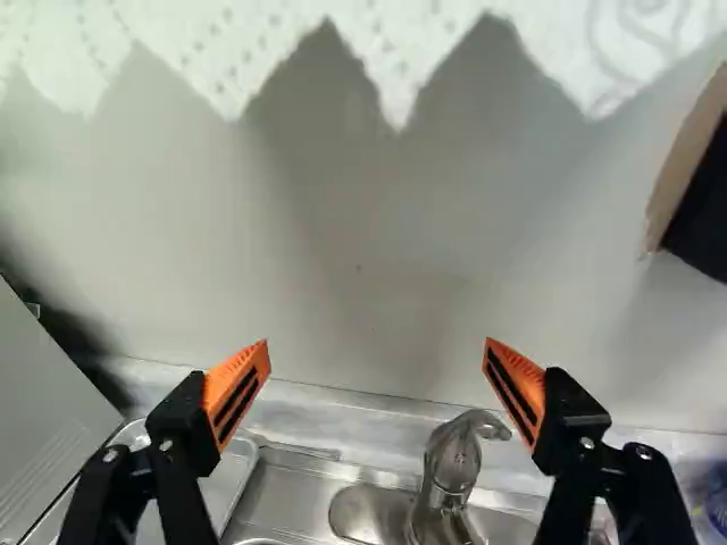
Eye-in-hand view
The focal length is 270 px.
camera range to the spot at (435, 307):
28cm.
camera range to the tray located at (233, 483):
37cm.
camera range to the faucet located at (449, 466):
22cm.
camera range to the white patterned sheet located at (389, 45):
18cm.
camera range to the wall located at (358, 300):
29cm.
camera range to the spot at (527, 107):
18cm.
